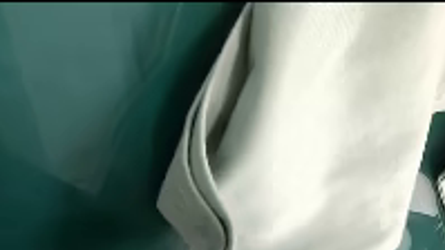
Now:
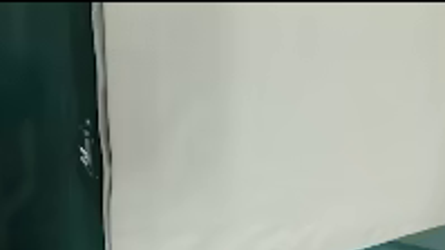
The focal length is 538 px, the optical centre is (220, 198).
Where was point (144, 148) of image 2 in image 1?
out of view
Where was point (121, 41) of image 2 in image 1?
out of view
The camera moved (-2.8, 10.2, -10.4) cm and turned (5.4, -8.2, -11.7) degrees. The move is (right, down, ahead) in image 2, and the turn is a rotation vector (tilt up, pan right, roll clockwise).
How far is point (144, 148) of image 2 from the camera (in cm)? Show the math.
In image 1: out of view, so can't triangulate
Depth: about 27.1 cm
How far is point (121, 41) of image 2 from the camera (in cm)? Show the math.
In image 1: out of view, so can't triangulate
Depth: about 24.4 cm
